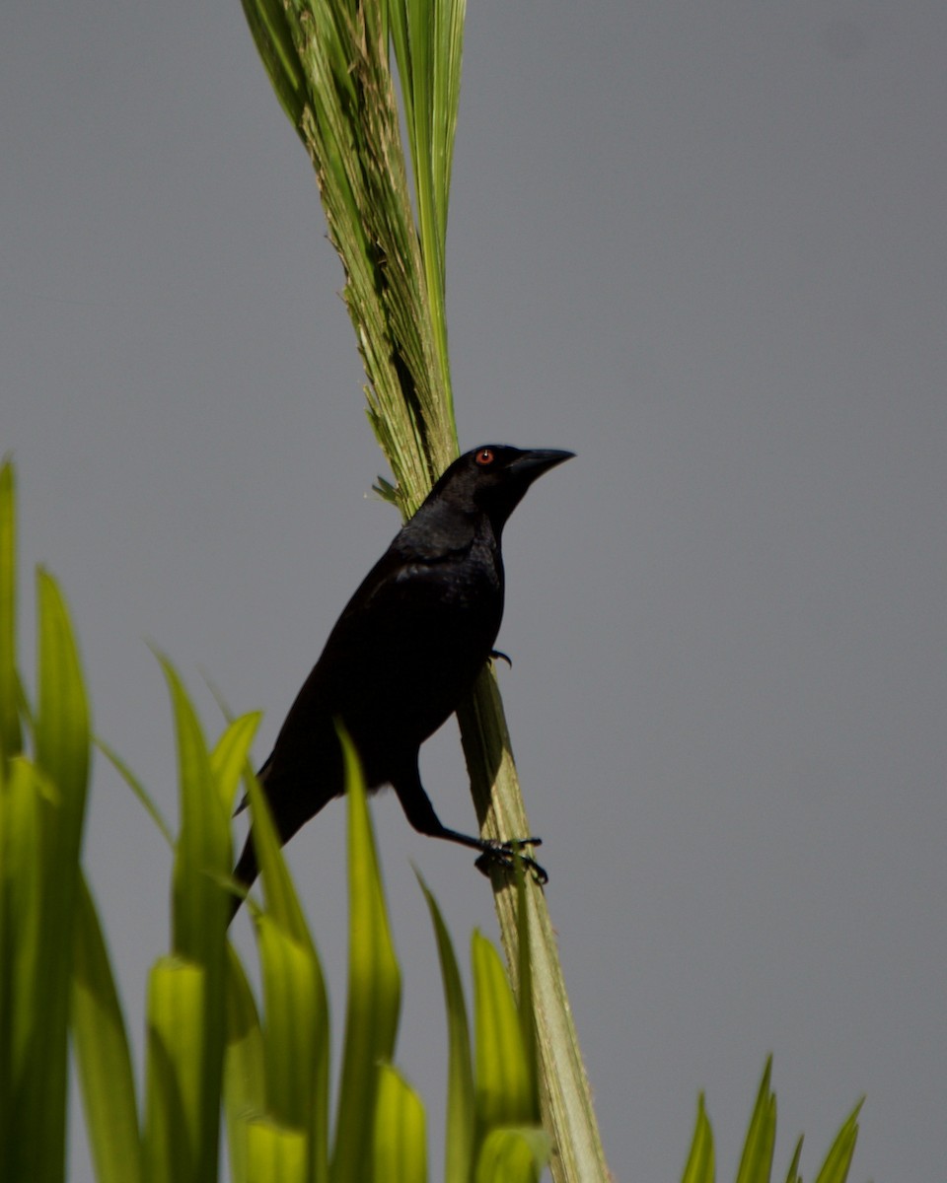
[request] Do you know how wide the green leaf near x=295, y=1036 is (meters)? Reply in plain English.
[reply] Side to side, the width of the green leaf near x=295, y=1036 is about 0.030 meters.
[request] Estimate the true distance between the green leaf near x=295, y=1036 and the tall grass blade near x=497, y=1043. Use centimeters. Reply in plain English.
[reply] The 3D distance between the green leaf near x=295, y=1036 and the tall grass blade near x=497, y=1043 comes to 9.6 centimeters.
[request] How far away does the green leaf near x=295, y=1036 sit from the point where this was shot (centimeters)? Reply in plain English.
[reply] The green leaf near x=295, y=1036 has a depth from the camera of 89.0 centimeters.
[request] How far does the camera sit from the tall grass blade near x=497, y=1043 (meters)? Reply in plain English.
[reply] The z-distance from the camera to the tall grass blade near x=497, y=1043 is 0.902 meters.
